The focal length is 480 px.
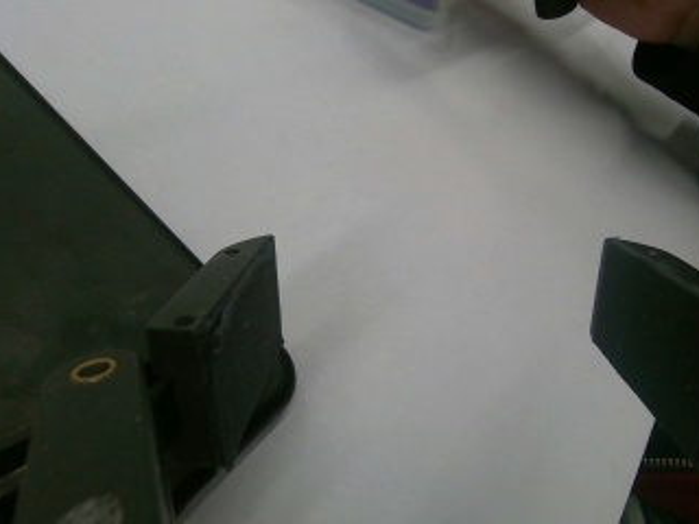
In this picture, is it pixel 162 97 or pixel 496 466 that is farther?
pixel 162 97

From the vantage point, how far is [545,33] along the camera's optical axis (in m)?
0.302

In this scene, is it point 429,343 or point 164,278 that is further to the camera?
point 429,343

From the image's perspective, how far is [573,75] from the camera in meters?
0.291

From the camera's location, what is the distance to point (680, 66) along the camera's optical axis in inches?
10.08

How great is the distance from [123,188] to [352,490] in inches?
4.38

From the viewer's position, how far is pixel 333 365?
0.496ft

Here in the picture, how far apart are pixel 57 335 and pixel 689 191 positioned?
32.7 cm

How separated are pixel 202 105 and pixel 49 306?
0.093 m

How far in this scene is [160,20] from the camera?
0.638ft

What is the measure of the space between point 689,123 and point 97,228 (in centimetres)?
37.2

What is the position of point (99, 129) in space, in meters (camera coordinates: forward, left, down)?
(0.163, 0.082, -0.044)

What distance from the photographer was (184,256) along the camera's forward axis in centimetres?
14.3

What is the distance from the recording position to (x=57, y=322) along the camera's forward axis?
0.400 ft

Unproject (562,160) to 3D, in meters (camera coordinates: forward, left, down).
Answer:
(0.244, -0.114, -0.054)

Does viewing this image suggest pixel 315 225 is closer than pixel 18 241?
No

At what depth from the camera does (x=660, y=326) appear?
8.0 cm
